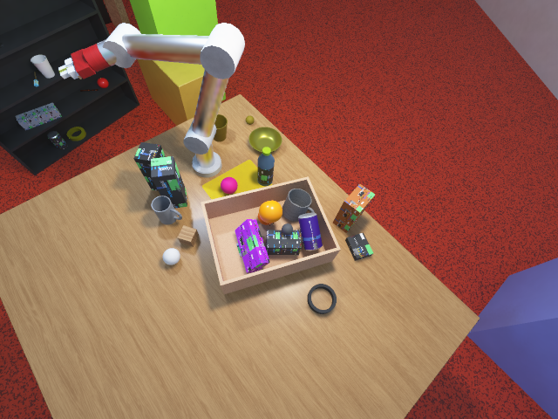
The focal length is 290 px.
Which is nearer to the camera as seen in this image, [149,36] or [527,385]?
[149,36]

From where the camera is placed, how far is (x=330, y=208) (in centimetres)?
117.7

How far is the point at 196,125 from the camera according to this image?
0.979 m

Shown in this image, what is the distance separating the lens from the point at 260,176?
1.156m

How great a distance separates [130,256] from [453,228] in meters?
1.969

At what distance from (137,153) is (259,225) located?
492 mm

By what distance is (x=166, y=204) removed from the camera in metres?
1.084

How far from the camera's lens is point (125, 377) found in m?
0.854

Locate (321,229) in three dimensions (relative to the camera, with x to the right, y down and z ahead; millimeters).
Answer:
(154, 71, 1070)

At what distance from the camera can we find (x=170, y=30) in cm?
172.3

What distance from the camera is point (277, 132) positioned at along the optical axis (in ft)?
4.258

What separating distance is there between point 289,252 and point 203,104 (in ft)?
1.843

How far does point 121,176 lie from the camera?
1175mm

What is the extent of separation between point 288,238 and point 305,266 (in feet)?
0.371

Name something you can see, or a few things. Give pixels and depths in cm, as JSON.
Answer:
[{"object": "ball", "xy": [171, 256], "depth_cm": 98.0}, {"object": "mug", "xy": [298, 199], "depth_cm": 114.2}, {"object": "cup", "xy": [221, 132], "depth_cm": 123.5}, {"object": "bowl", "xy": [265, 139], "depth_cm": 131.8}]

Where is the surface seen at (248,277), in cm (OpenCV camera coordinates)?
(-9.2, 20.7, 90.0)

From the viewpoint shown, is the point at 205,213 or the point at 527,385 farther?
the point at 527,385

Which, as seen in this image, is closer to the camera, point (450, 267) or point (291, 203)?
point (291, 203)
